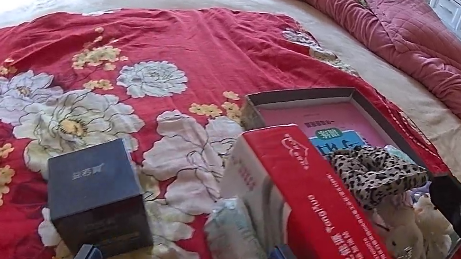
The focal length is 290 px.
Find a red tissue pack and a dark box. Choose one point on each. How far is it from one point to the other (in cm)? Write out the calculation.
Red tissue pack: at (299, 206), depth ≈ 19.0 cm
Dark box: at (96, 206), depth ≈ 20.4 cm
Offset in the image plane ≈ 14.3 cm
Depth offset = 20.4 - 19.0 = 1.4 cm
Distance = √(offset in the image plane² + depth offset²) = √(14.3² + 1.4²) = 14.4 cm
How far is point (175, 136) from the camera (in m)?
0.34
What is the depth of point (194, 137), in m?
0.34
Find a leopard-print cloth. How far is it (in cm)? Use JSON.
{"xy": [373, 174], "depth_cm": 22.5}
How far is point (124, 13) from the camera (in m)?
0.56
